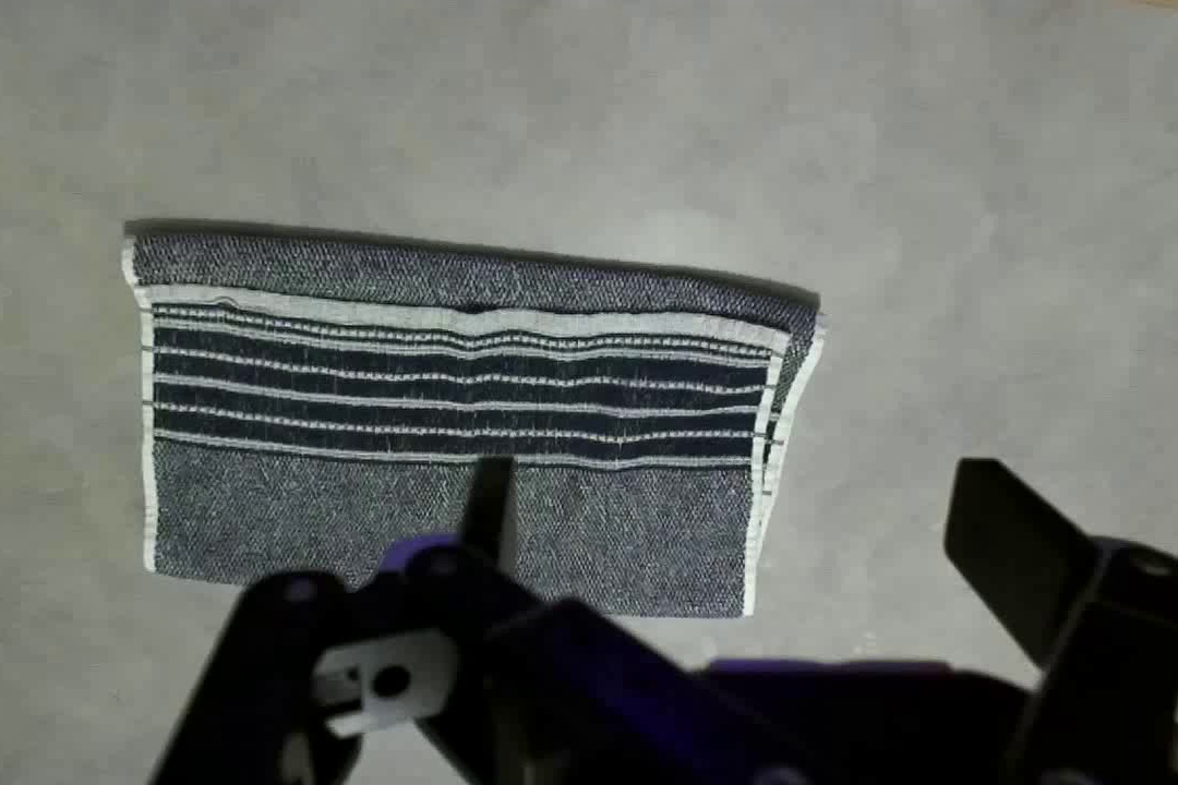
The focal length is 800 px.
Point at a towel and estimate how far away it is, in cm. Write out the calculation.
Position in the image: (362, 361)
Opposite edges: (143, 398), (785, 449)
Size in pixels = √((785 − 143)² + (449 − 398)²) = 644 px
Actual size ≈ 42.8 cm
Depth = focal length × actual size ÷ size in pixels = 800 × 42.8 ÷ 644 = 53.2 cm
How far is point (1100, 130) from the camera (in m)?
0.467
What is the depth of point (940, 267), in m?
0.500
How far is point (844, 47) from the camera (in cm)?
44.5
